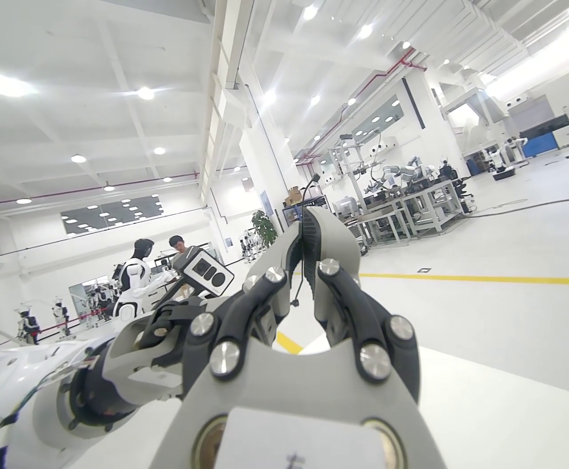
distant one of the point at (450, 275), the point at (534, 200):
the point at (534, 200)
distant one of the point at (343, 210), the point at (270, 175):
the point at (270, 175)
distant one of the point at (289, 335), the point at (113, 30):
the point at (113, 30)
point-to-point distance the point at (270, 175)–the point at (534, 200):
5.67 m
distance from camera to the point at (372, 247):
4.33 m
